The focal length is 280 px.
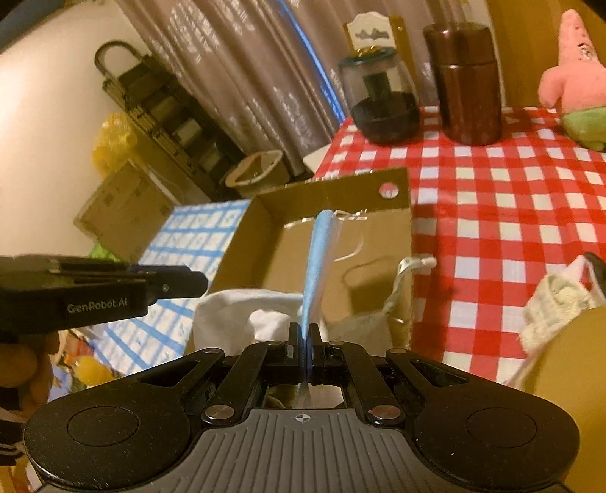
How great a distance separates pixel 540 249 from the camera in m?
0.230

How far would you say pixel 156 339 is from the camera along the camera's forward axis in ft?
2.768

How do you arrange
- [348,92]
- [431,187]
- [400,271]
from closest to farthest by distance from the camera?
[400,271]
[431,187]
[348,92]

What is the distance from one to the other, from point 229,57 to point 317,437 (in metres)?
1.835

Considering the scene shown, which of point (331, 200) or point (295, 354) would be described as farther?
point (331, 200)

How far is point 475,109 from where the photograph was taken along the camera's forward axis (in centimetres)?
32.0

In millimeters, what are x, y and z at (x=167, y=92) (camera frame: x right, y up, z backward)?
(-987, 1243, -1623)

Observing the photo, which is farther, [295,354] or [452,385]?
[295,354]

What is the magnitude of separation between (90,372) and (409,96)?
1.002 metres

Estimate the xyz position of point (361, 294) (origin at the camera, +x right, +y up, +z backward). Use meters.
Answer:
(0.063, -0.034, -0.297)

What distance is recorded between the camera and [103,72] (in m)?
1.229

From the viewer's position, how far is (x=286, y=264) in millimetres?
373

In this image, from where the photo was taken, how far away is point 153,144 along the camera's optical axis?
1.558 metres

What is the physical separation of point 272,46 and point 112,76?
1.143 meters

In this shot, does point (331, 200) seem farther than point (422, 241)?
Yes

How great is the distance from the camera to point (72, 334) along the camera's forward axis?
0.922 metres

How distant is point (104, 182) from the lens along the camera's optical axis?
1.186m

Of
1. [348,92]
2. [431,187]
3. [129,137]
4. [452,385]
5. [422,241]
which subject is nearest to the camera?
[452,385]

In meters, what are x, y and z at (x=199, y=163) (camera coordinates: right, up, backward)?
(-0.750, 0.725, -1.882)

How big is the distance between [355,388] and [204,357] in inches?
1.92

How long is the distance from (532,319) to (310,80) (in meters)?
1.530

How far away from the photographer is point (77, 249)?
1.310 meters

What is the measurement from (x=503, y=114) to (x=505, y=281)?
14.44 inches
